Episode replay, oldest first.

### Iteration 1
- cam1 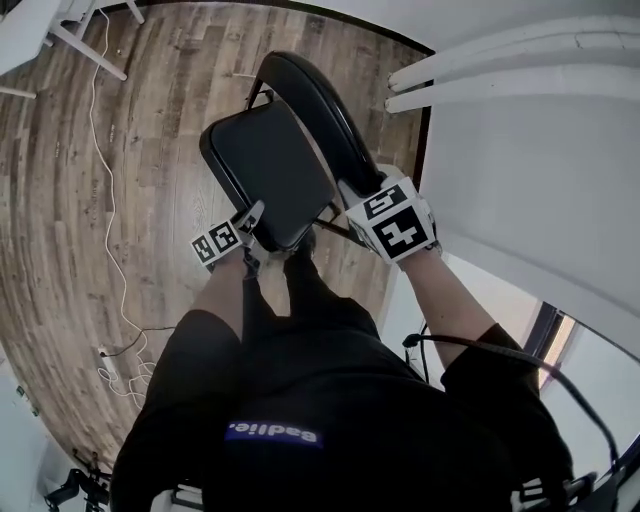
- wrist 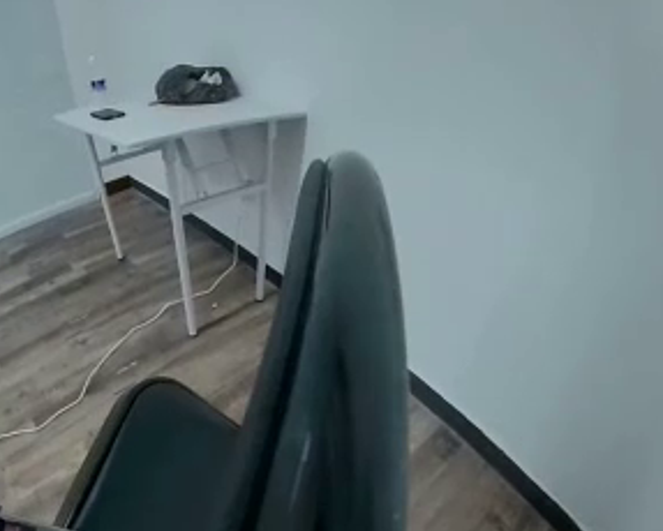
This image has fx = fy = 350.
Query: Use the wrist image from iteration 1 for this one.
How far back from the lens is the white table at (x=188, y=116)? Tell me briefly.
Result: The camera is 1.058 m from the white table at (x=188, y=116).
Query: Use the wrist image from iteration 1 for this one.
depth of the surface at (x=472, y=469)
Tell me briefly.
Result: Looks like 1.040 m.

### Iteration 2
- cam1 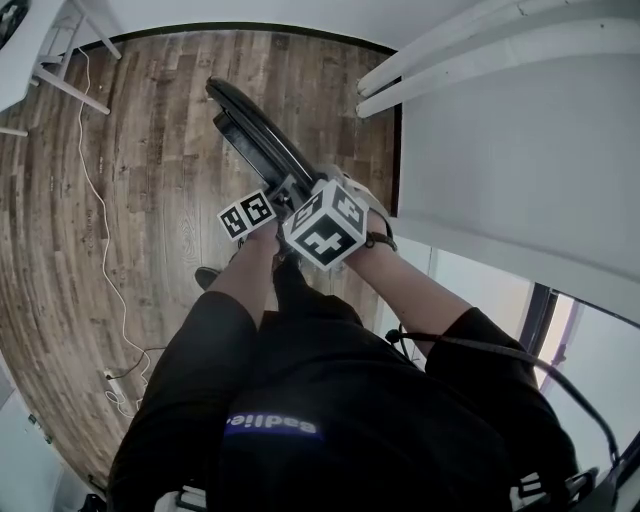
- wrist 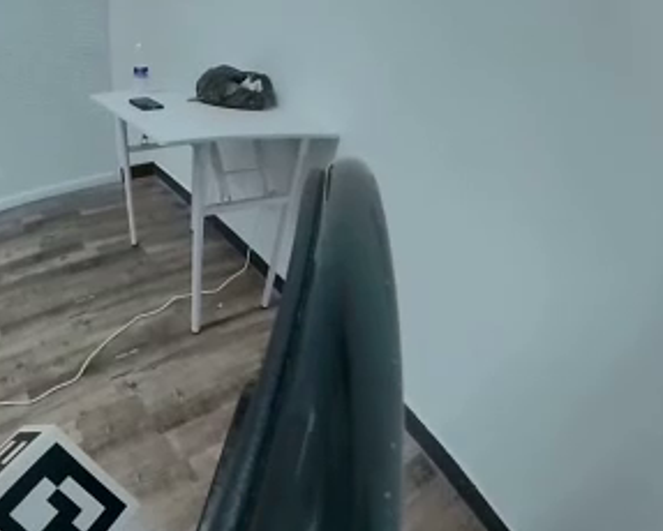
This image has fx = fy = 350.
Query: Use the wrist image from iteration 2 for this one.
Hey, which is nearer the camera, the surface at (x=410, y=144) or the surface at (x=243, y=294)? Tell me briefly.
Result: The surface at (x=410, y=144), it seems.
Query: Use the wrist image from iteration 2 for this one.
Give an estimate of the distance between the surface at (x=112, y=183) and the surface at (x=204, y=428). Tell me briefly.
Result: ~2.107 m

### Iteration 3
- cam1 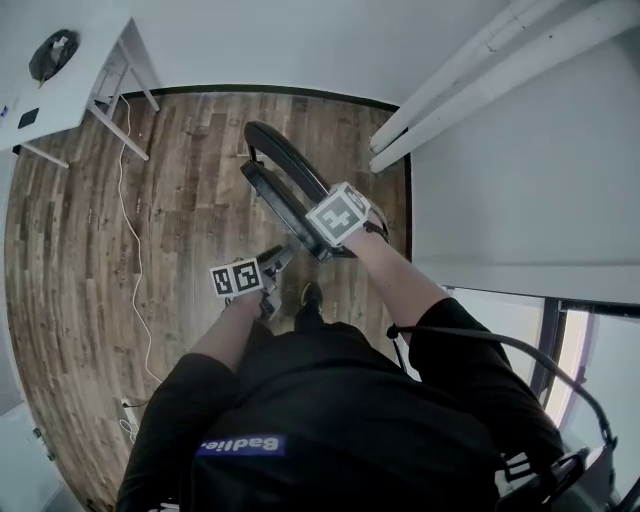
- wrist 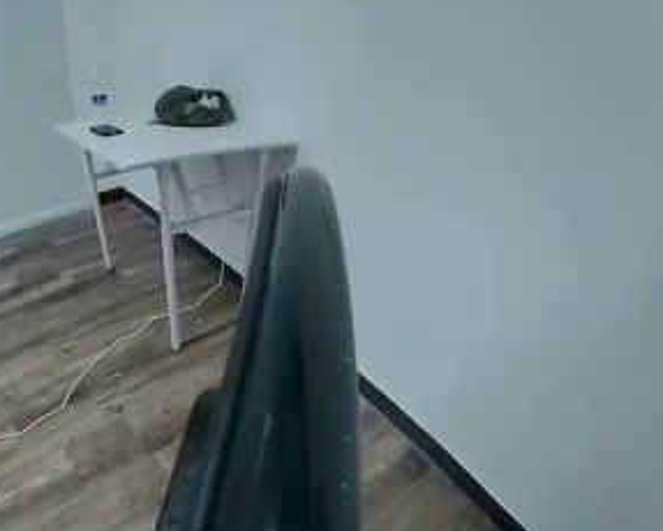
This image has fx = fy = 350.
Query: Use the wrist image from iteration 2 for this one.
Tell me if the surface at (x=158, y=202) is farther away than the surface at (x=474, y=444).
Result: yep
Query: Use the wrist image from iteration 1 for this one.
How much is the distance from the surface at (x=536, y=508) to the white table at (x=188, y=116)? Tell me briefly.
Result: Close to 1.682 m.
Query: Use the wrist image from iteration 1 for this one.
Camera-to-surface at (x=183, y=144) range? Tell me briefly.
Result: 1.038 m, roughly.
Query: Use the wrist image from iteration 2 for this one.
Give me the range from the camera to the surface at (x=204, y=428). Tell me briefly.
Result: Its depth is about 0.991 m.
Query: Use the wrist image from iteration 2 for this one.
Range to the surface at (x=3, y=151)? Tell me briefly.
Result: The depth is 1.722 m.
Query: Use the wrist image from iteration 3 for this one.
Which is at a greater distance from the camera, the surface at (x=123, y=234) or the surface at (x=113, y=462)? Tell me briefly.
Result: the surface at (x=123, y=234)
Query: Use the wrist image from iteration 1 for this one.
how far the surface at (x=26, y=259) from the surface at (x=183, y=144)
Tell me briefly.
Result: That's roughly 1.458 m.
